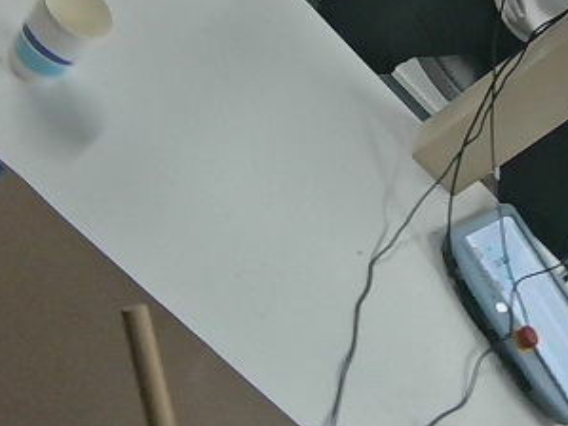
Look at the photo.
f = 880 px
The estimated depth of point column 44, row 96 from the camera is 35.6 inches.
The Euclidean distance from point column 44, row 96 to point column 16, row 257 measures 11.1 inches.
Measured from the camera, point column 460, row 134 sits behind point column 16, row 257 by 22.8 inches.
